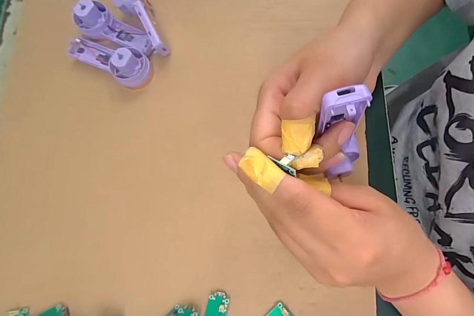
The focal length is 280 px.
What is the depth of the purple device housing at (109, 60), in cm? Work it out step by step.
Opposite edges: (75, 38), (150, 80)
True size ≈ 9.3 cm
Apparent size = √((150 - 75)² + (80 - 38)²) = 86 px
Distance = focal length · true size / apparent size = 280 · 9.3 / 86 = 30.3 cm
